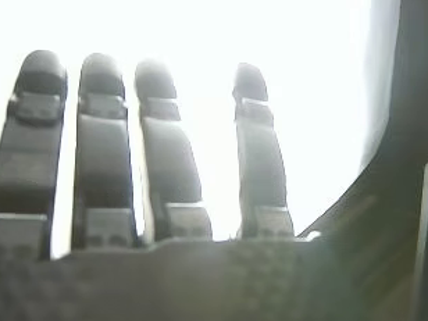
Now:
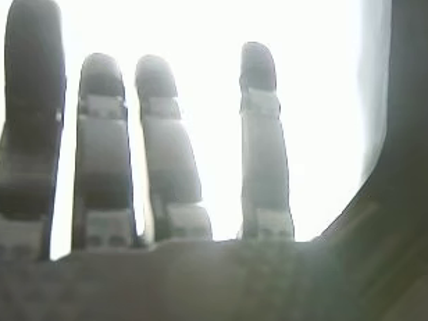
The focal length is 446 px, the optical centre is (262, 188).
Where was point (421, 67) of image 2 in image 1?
out of view
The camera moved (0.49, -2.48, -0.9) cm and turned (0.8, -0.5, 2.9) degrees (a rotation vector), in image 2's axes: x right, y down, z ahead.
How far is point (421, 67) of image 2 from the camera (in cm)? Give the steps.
Match in image 1: out of view, so can't triangulate
Estimated depth ~ 88.7 cm
